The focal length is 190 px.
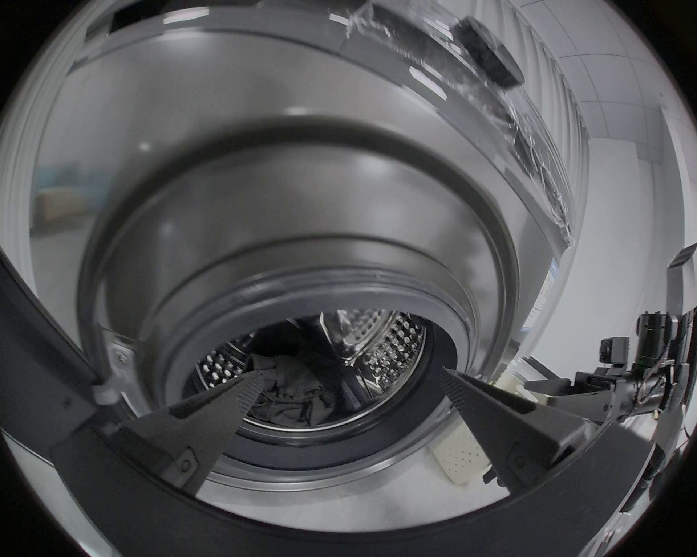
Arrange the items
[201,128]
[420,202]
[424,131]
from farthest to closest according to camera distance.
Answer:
[420,202] → [424,131] → [201,128]

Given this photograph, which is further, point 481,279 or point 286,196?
point 481,279

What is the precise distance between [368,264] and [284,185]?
5.6cm

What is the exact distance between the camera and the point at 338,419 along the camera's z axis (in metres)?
0.299

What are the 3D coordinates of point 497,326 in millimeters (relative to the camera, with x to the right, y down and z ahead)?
(161, 52, 168)

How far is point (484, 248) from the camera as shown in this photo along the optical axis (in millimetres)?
118

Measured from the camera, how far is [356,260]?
97 millimetres

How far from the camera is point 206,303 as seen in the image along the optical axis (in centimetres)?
8.1

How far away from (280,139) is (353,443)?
0.386 meters

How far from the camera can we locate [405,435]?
0.738ft

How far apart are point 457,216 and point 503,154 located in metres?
0.052

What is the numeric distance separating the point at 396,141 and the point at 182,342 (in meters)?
0.146

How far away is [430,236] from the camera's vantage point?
102 mm

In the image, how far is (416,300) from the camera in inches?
4.40

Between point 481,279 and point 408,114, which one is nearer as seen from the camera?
point 408,114

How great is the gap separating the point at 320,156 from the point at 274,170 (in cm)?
2.0

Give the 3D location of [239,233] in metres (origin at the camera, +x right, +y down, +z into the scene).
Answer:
(-0.048, -0.020, 0.075)

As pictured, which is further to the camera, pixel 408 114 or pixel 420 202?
pixel 420 202

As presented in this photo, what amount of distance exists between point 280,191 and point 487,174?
0.111 meters

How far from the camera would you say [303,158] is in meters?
0.068

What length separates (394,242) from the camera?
0.099m

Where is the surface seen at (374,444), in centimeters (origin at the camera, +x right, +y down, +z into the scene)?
(4.2, 26.7, 24.1)

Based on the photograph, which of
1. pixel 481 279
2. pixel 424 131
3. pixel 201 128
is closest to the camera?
pixel 201 128
